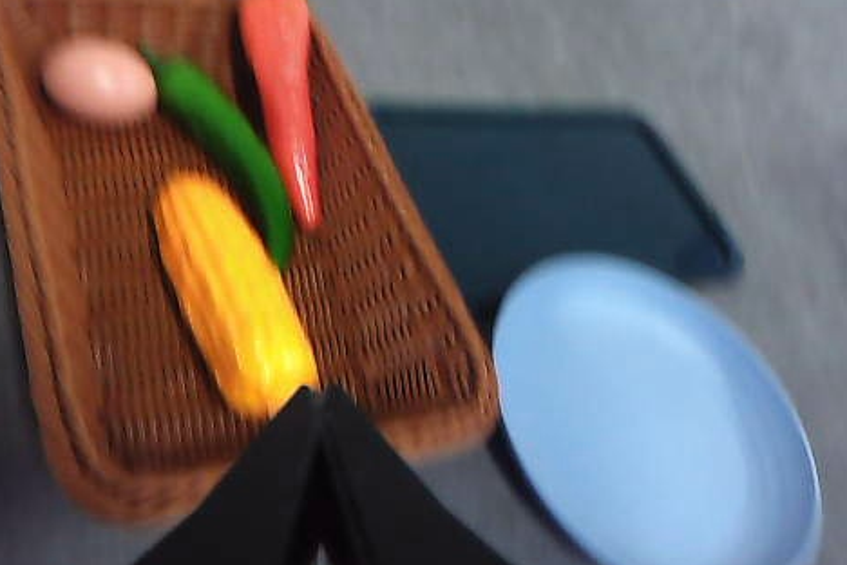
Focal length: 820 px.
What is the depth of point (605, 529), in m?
0.419
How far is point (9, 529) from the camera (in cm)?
32.5
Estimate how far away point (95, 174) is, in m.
0.432
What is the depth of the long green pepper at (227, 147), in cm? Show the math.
Real span ≈ 2.8 cm
Opposite edges: (213, 158), (253, 130)
Span in the image = √((253 − 213)² + (158 − 130)²) = 49 px
Depth = focal length × real span ÷ span in the image = 820 × 2.8 ÷ 49 = 46.9 cm
